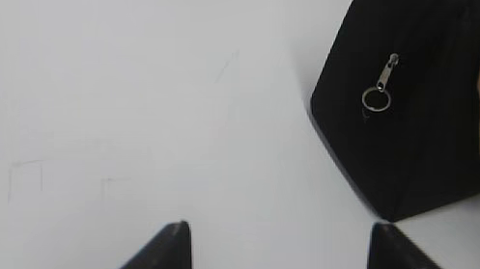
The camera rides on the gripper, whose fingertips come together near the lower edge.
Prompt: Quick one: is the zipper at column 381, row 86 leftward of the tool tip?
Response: no

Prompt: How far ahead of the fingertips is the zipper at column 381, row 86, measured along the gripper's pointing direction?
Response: 23.4 centimetres

